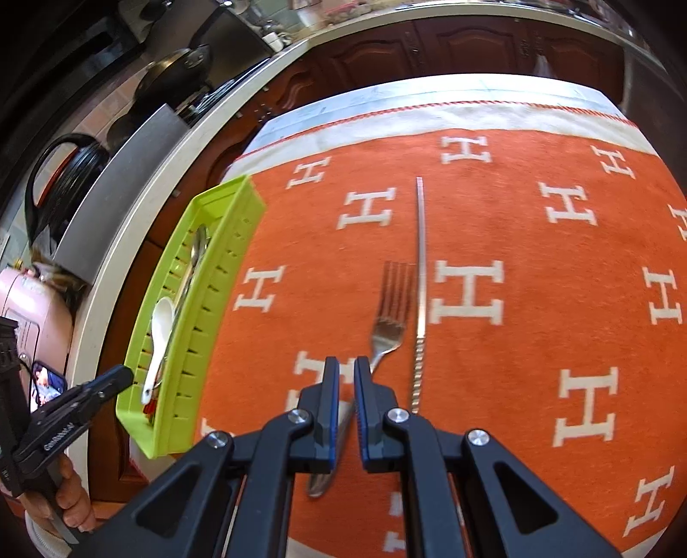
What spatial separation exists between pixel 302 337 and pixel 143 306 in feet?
0.695

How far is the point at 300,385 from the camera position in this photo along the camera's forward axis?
0.573 ft

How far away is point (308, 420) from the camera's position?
0.076 m

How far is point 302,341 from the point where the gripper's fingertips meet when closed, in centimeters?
6.7

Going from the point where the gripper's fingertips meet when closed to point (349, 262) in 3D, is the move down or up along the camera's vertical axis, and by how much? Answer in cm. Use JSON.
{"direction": "up", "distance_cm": 6.2}

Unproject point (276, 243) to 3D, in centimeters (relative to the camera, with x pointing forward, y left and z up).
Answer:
(24.7, 6.7, 5.2)

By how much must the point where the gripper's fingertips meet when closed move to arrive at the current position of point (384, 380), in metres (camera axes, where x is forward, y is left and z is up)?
(0.025, -0.023, -0.015)

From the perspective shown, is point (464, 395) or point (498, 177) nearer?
point (464, 395)

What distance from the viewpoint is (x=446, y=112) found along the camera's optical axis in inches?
9.35

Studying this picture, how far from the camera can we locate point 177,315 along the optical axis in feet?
0.785

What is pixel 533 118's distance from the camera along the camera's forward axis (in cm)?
18.6

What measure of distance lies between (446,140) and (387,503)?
306 mm

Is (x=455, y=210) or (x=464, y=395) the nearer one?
(x=464, y=395)

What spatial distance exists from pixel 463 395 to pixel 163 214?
1.530 ft

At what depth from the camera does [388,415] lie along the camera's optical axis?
7.8 cm

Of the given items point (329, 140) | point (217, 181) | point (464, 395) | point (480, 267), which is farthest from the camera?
point (217, 181)

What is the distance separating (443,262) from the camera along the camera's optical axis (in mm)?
170

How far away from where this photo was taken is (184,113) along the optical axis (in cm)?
42.1

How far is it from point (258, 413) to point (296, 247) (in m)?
0.146

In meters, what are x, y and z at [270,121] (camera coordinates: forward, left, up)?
(0.452, 0.156, 0.369)

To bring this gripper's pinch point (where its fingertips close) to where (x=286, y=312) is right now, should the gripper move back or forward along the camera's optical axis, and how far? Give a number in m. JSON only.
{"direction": "forward", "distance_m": 0.077}

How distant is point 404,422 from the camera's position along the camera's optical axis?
75 millimetres

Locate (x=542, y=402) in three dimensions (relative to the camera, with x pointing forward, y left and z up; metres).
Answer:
(0.108, -0.111, -0.060)

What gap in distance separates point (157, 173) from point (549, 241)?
1.716 ft

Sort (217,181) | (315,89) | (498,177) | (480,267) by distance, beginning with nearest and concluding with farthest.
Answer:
1. (480,267)
2. (498,177)
3. (217,181)
4. (315,89)

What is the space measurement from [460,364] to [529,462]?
7.6 cm

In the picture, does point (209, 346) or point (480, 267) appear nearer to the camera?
point (480, 267)
